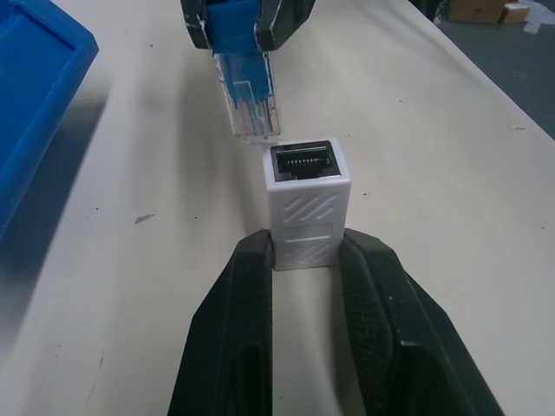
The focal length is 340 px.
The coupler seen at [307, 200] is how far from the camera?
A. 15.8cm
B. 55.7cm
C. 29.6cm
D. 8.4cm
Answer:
D
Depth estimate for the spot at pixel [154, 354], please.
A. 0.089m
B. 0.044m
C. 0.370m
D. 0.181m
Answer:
A
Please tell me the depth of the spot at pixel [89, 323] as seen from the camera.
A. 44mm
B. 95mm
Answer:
B
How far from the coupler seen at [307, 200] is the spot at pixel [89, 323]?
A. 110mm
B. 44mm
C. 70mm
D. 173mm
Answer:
C
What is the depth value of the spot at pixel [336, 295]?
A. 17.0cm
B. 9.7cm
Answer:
B
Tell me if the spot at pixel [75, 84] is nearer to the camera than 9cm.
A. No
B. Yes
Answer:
A
